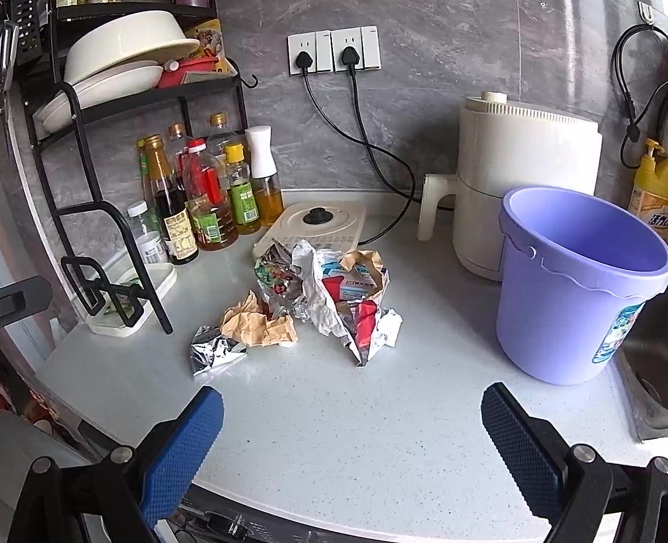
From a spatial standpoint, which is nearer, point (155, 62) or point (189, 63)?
point (155, 62)

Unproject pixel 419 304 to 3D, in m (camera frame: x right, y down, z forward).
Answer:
(0.112, 0.044, 0.423)

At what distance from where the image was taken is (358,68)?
1.714 feet

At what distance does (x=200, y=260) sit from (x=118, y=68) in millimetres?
389

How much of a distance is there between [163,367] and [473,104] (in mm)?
523

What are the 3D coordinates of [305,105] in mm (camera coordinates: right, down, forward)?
(-60, -333, 597)

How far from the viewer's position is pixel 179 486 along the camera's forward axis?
0.228 ft

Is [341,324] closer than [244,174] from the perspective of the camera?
Yes

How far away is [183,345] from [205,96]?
54.5 cm

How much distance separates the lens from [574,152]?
30.4 centimetres

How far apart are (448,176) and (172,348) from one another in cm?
47.0

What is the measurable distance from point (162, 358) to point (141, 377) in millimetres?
41

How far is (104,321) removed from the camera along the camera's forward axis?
16.63 inches

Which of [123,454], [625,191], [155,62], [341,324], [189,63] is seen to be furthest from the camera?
[625,191]

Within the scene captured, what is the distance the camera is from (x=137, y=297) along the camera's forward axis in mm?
400

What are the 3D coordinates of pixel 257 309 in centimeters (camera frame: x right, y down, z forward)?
(-9.5, 4.7, 39.9)

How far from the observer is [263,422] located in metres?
0.295

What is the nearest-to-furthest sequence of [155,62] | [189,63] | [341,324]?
[341,324], [155,62], [189,63]

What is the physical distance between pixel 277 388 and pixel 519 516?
0.889ft

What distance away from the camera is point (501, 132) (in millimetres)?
330

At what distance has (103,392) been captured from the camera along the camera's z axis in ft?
1.085

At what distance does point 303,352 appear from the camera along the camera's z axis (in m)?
0.373
